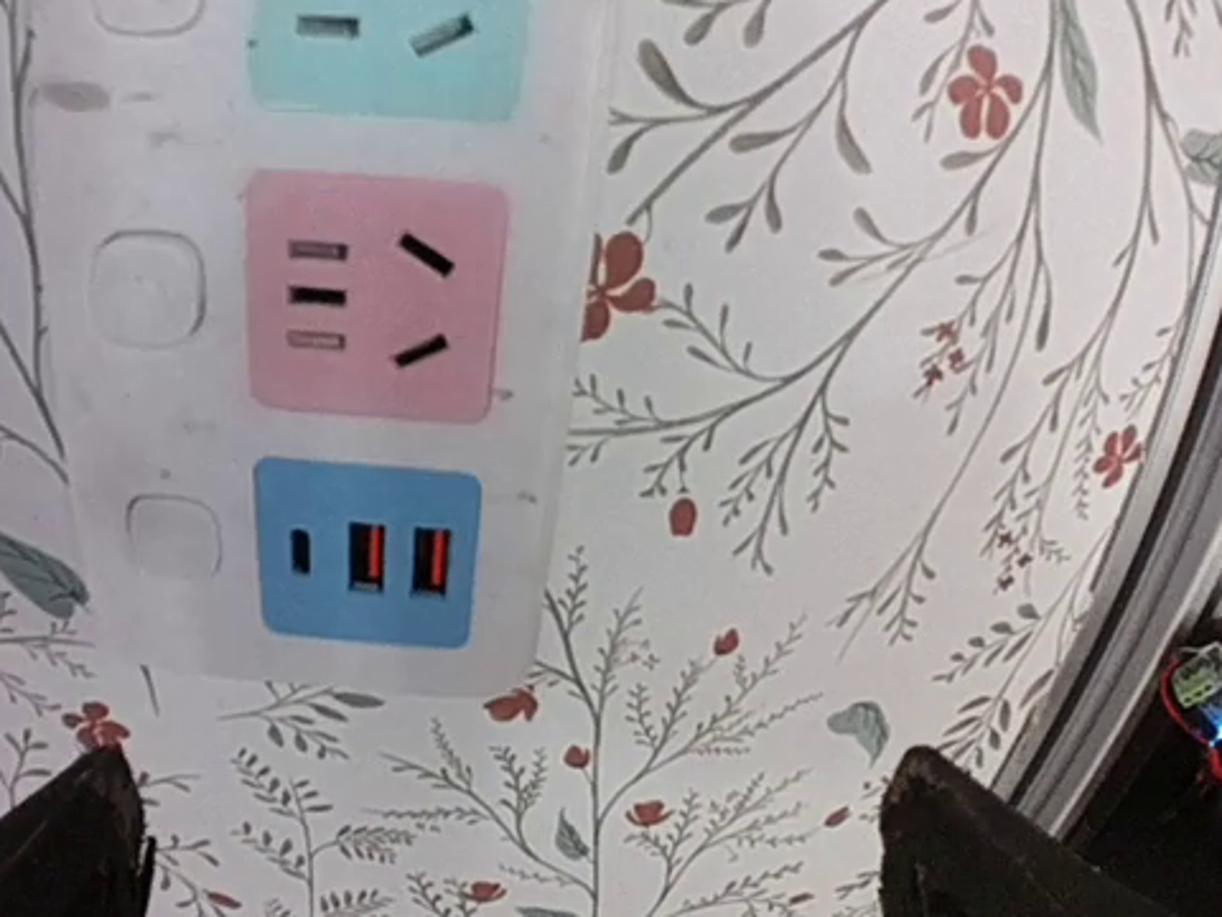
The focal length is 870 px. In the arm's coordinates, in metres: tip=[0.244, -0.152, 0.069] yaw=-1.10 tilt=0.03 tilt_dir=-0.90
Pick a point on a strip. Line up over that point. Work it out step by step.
Strip: pixel (164, 149)
Going straight down, the gripper lands at: (504, 584)
Offset right in the image: about -0.044 m
Offset up in the image: about 0.068 m
Image right, in the arm's axes = (cos(yaw), sin(yaw)) = (cos(-1.10), sin(-1.10)) = (0.454, -0.891)
Image up, in the arm's axes = (-sin(yaw), cos(yaw)) = (0.891, 0.454)
Move = offset right * image right + offset up * image up = -0.044 * (0.454, -0.891) + 0.068 * (0.891, 0.454) = (0.041, 0.070) m
New position = tip + move = (0.244, -0.152) + (0.041, 0.070) = (0.285, -0.082) m
Length of the move = sqrt(0.041^2 + 0.070^2) = 0.081 m
Lined up to begin with (within 0.02 m)? 0.081 >= 0.02, so no
